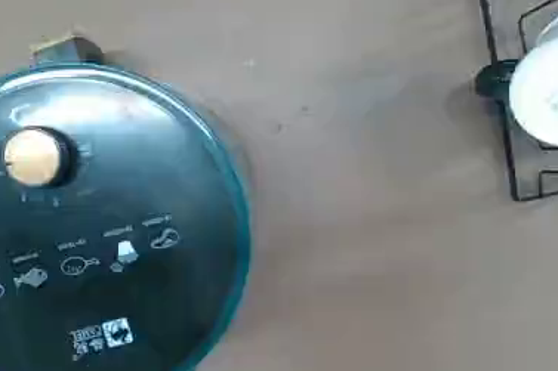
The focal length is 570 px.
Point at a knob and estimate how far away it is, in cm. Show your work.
Position in the image: (36, 158)
Endpoints: (3, 157), (68, 157)
Size in the image = 68 - 3 = 65 px
Actual size: about 3.6 cm
Depth = focal length * actual size / size in the image = 570 * 3.6 / 65 = 31.6 cm
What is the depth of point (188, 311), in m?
0.34
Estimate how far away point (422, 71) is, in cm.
57.0
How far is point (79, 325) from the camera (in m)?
0.35
